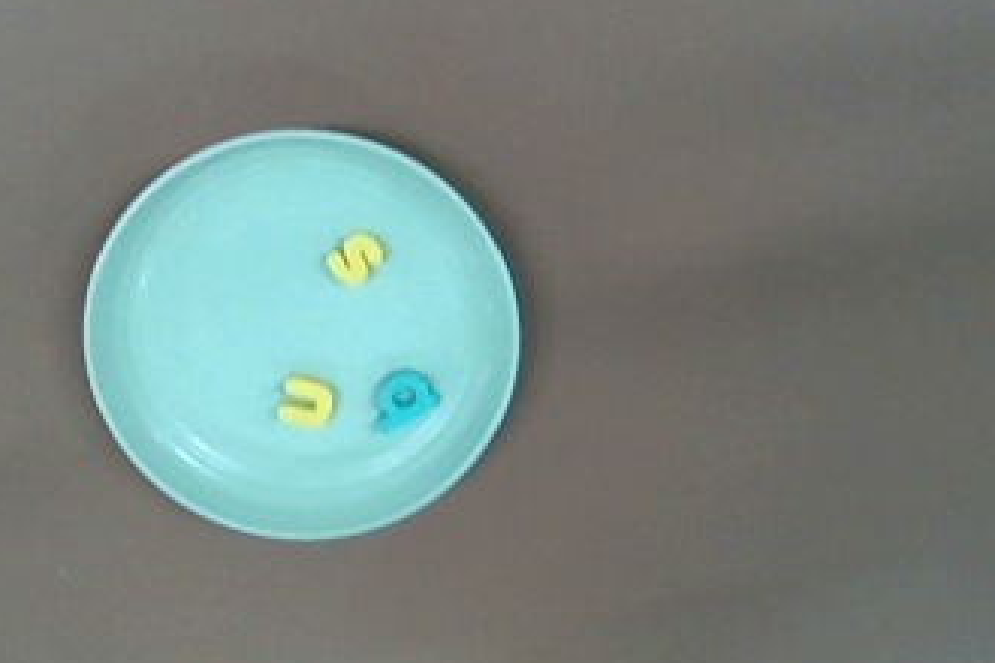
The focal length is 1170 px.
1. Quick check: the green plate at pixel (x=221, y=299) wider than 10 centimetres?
yes
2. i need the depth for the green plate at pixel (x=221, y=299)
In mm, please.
547
